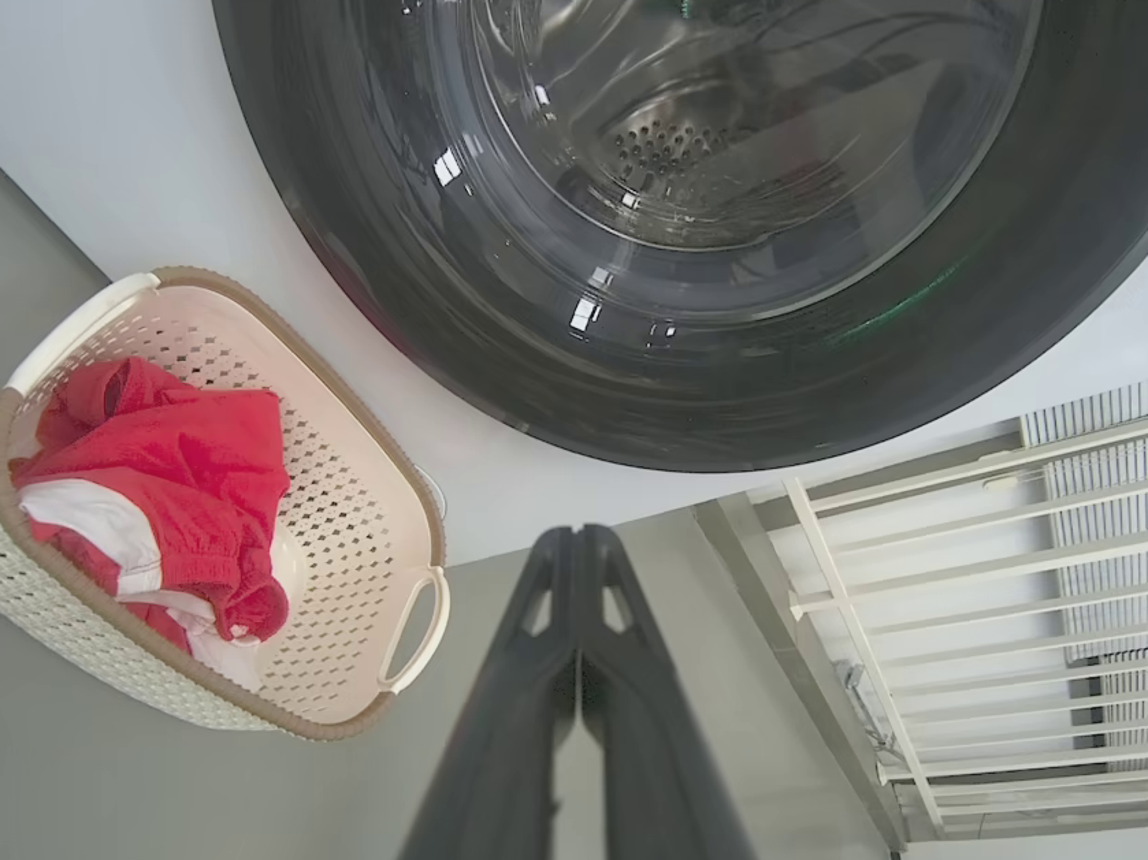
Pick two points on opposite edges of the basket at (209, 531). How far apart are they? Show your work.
Actual span ≈ 23.7 cm
Edges: (97, 676), (333, 373)
Apparent span = √((333 − 97)² + (676 − 373)²) = 384 px
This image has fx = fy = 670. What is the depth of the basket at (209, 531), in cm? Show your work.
Depth = focal length × actual span / apparent span = 670 × 23.7 / 384 = 41.4 cm
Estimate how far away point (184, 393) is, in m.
0.431
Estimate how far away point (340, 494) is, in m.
0.546
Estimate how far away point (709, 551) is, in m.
1.570
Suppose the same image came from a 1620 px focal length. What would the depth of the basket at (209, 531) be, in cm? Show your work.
Depth = focal length × actual span / apparent span = 1620 × 23.7 / 384 = 100.0 cm
